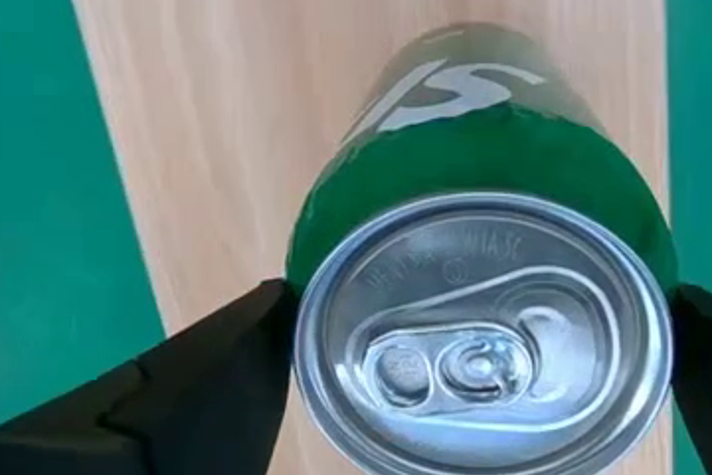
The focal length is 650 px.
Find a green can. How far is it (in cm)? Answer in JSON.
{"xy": [481, 264], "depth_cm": 8.9}
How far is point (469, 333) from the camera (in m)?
0.090
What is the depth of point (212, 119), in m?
0.228
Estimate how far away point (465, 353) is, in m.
0.091
